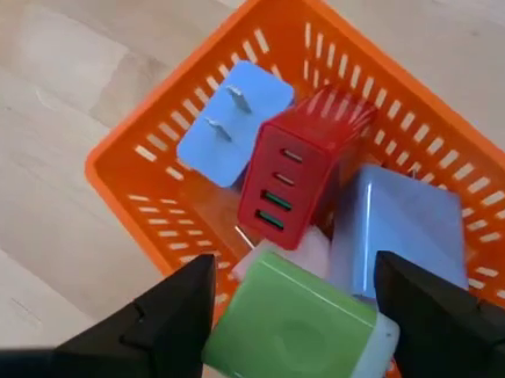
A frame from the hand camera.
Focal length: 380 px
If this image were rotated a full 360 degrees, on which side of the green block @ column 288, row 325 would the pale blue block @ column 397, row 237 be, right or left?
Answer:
right
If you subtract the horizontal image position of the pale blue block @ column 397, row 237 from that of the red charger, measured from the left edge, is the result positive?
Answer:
no
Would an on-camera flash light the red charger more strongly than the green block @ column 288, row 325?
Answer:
no
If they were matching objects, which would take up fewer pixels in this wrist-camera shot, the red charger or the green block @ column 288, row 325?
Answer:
the red charger
